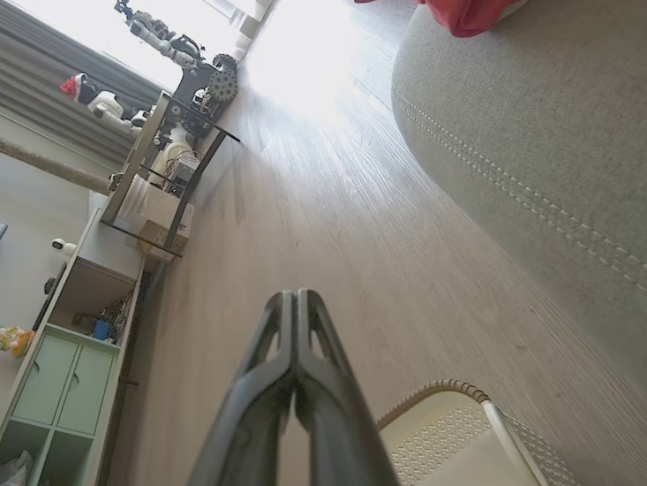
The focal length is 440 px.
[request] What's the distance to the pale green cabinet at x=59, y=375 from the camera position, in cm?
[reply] 165.8 centimetres.
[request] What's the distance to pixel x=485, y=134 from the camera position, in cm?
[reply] 31.9 centimetres.
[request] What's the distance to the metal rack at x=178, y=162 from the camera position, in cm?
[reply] 286.4 centimetres.
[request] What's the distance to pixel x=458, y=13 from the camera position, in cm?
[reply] 30.8 centimetres.
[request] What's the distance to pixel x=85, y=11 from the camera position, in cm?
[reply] 332.5 centimetres.
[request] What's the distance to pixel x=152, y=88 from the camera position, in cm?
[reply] 350.1 centimetres.
